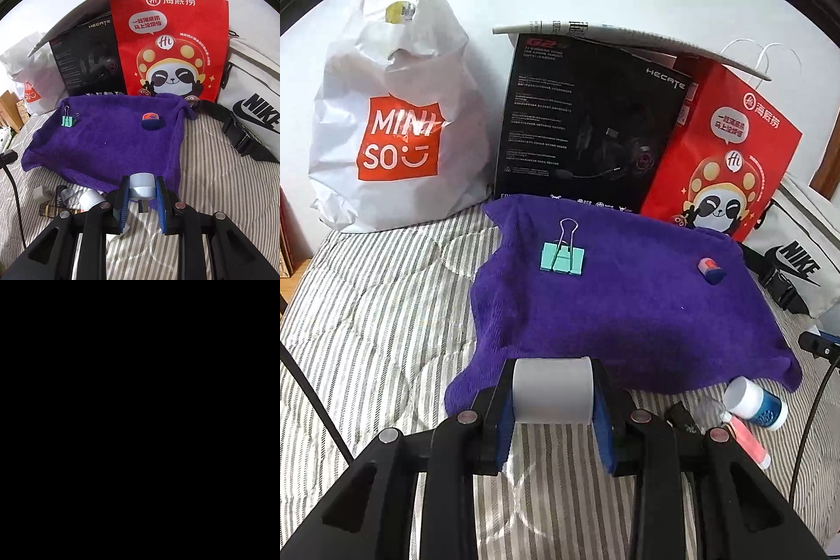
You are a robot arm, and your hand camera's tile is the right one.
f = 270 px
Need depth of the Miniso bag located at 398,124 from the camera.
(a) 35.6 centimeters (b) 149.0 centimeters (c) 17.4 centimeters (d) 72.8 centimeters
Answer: (c) 17.4 centimeters
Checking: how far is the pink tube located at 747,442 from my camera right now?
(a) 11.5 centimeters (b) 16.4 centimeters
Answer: (b) 16.4 centimeters
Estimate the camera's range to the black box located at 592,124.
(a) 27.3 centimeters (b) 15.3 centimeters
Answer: (a) 27.3 centimeters
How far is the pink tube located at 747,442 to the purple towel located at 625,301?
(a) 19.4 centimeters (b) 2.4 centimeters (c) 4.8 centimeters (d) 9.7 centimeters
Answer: (a) 19.4 centimeters
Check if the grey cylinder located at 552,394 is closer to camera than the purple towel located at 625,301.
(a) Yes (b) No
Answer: (a) Yes
